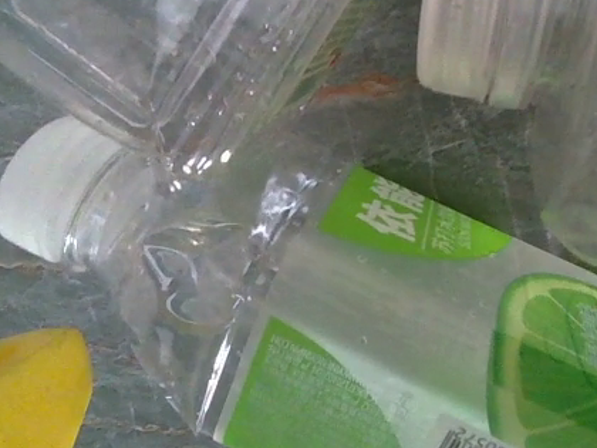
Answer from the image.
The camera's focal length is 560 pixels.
how much left or right till im lined up with the green-label bottle at [444, 380]
Use a full sentence. The arm's lateral step to align the jaws with the green-label bottle at [444, 380] is 1.3 cm to the right.
